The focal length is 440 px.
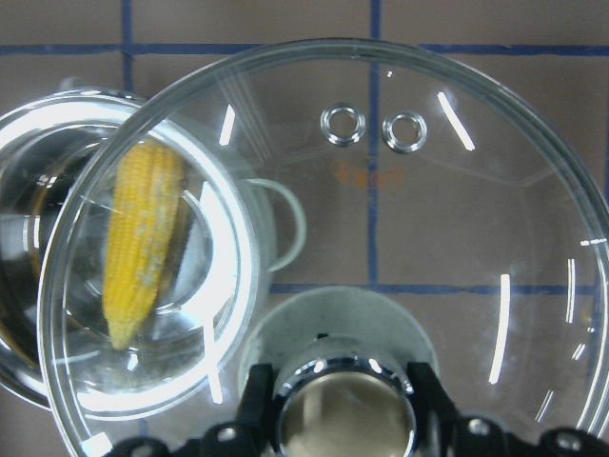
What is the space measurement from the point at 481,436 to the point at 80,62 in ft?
1.549

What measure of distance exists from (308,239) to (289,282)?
0.160 feet

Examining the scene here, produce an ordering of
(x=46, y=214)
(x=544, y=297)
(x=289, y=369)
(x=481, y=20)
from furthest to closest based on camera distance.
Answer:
(x=544, y=297)
(x=481, y=20)
(x=46, y=214)
(x=289, y=369)

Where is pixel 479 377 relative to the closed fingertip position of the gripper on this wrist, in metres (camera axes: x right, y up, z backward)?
(0.171, -0.100, -0.308)

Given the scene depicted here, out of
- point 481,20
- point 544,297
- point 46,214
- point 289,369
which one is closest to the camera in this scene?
point 289,369

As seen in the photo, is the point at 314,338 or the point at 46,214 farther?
the point at 46,214

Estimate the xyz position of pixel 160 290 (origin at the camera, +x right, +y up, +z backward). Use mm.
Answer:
(-112, -48, -340)

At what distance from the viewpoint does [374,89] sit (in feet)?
1.368

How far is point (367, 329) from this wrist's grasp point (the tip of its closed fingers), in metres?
0.028

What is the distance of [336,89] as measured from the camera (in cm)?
41.1

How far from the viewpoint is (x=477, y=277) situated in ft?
1.496

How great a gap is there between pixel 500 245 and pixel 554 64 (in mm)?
184

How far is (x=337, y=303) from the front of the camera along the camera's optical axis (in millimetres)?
153

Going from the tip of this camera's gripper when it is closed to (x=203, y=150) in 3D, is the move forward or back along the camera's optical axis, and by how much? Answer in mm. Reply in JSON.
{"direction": "forward", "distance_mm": 98}

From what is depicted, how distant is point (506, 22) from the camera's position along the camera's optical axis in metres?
0.427

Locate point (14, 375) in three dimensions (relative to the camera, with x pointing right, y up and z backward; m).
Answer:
(-0.222, -0.112, -0.335)

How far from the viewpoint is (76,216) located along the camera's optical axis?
0.178 m

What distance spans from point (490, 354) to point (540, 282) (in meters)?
0.091

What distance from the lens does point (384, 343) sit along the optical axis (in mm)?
148

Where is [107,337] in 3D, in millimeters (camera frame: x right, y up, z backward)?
(-156, -85, -346)

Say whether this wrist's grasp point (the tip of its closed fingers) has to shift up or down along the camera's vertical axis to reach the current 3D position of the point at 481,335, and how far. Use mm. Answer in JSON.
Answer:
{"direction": "down", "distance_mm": 54}

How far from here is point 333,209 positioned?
450mm

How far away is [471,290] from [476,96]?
0.324 meters

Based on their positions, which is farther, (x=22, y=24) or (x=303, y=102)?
(x=22, y=24)

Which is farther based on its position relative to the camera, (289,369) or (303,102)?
(303,102)

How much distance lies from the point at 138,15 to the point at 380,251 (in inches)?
13.10

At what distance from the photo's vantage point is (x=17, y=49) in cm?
43.4
